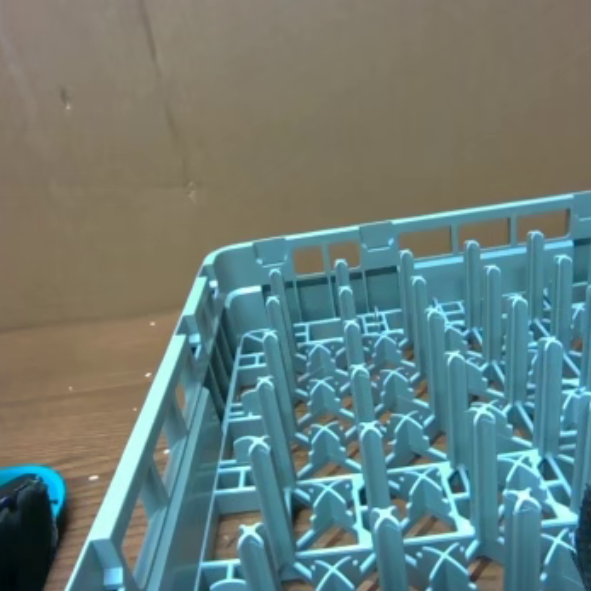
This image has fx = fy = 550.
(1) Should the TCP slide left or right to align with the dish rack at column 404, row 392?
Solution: Should be right.
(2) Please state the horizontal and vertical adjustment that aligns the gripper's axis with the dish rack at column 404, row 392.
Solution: It's 64 mm to the right and 155 mm down in the gripper's frame.
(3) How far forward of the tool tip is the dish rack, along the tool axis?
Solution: 270 mm along the approach axis.
